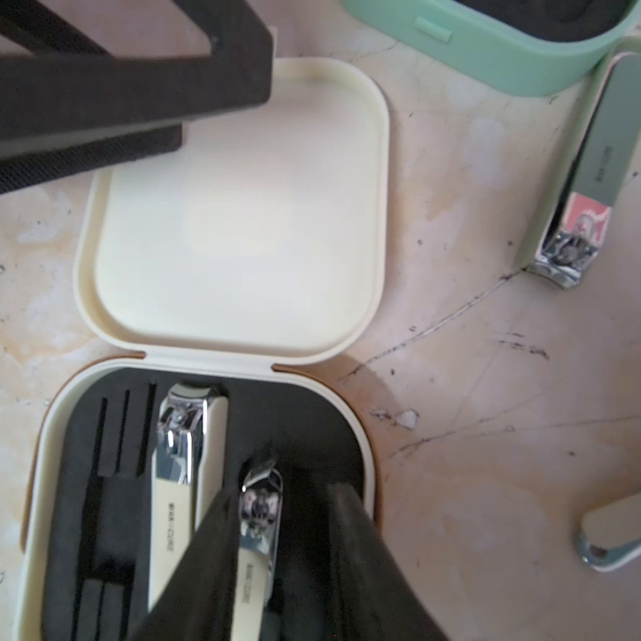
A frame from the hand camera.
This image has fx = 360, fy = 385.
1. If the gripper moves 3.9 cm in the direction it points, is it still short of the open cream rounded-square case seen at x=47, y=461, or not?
No.
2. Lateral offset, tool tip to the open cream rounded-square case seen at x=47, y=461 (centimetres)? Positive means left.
7.5
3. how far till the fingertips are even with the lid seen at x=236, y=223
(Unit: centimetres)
7.4
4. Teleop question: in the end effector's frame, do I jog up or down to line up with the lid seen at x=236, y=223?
up
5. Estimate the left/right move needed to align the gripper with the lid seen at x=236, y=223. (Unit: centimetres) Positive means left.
1.6
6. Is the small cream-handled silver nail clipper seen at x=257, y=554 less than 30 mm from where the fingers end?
Yes.
